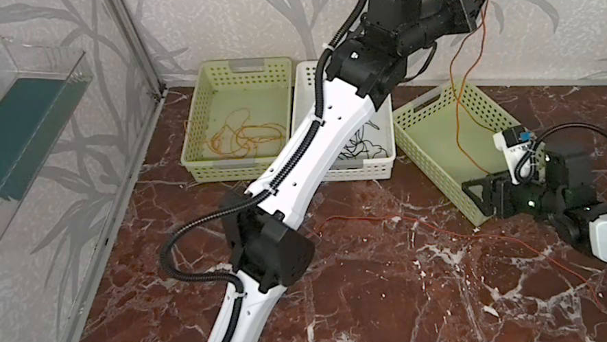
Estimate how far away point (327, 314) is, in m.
0.881
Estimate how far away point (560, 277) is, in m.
0.929
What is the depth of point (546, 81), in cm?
128.5
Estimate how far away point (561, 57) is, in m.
1.232
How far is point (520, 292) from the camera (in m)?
0.908
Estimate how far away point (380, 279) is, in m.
0.928
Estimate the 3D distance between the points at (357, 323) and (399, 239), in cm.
18.0
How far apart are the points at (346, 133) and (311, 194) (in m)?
0.083
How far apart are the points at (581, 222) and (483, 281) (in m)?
0.293
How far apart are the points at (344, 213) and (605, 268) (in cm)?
50.1
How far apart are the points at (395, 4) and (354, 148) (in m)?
0.550
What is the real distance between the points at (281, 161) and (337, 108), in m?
0.090
